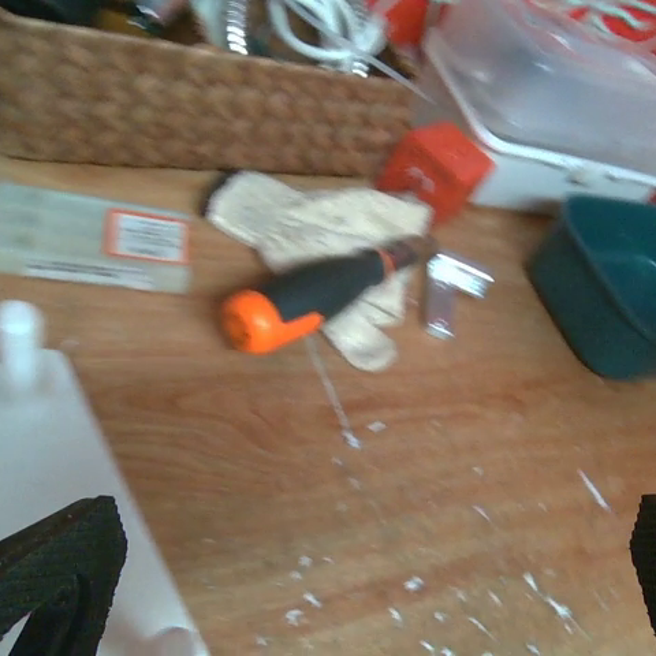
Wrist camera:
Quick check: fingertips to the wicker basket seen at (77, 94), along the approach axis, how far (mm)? For the fingertips to be even with the wicker basket seen at (77, 94), the arm must advance 235 mm.
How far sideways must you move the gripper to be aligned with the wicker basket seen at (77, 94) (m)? With respect to the gripper tips, the lateral displacement of the wicker basket seen at (77, 94) is 0.161 m left.
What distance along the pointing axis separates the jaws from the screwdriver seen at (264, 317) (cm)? The forward offset of the screwdriver seen at (264, 317) from the gripper's fingertips along the tool axis is 17.0 cm.
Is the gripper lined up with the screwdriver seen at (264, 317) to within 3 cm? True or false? false
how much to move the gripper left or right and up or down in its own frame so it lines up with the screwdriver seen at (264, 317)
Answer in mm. Aligning the claw with the screwdriver seen at (264, 317) in the gripper's own frame takes 56 mm left and 35 mm down.
